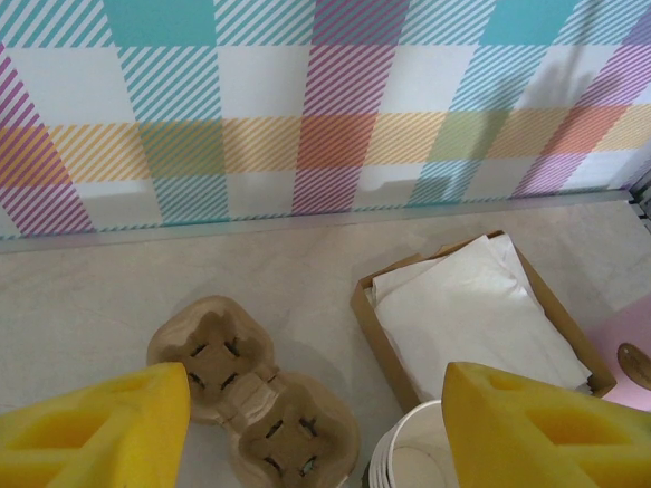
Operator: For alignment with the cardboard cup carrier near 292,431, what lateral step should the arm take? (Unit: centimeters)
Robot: Left by 2.0 cm
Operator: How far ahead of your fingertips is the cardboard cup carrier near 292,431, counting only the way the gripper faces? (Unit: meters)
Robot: ~0.225 m
